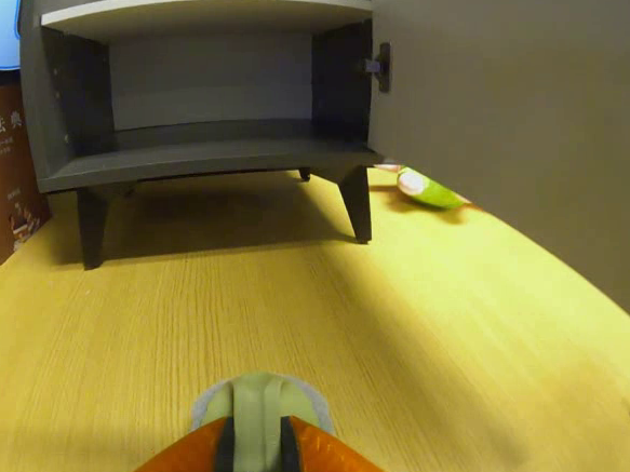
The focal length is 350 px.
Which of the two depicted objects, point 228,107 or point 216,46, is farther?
point 228,107

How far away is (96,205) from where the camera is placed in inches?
12.76

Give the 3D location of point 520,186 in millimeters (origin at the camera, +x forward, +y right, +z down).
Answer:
(192, 133, -38)

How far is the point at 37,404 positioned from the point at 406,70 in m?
0.45

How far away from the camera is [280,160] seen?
12.93 inches

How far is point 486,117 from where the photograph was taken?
20.7cm

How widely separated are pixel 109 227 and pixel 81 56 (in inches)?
11.04

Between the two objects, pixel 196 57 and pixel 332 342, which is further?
pixel 196 57

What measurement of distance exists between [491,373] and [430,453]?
0.11m

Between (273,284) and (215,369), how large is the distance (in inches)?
5.18

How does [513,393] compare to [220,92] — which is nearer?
[513,393]

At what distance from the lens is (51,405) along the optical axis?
17.1 cm

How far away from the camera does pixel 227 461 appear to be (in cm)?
8.6

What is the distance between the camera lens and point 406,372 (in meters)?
0.26

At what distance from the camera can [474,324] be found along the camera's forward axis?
315mm

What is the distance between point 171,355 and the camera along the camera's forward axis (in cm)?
24.4

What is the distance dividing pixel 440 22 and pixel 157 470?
350mm

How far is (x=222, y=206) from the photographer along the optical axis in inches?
20.45

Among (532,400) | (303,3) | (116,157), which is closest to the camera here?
(532,400)

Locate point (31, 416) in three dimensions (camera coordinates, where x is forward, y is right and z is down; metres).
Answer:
(0.156, -0.203, 0.151)

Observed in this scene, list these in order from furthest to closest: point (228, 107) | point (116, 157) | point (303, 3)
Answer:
point (228, 107)
point (116, 157)
point (303, 3)

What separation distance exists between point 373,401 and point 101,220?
34.9 centimetres

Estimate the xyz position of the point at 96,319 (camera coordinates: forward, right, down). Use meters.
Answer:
(0.270, -0.204, 0.088)
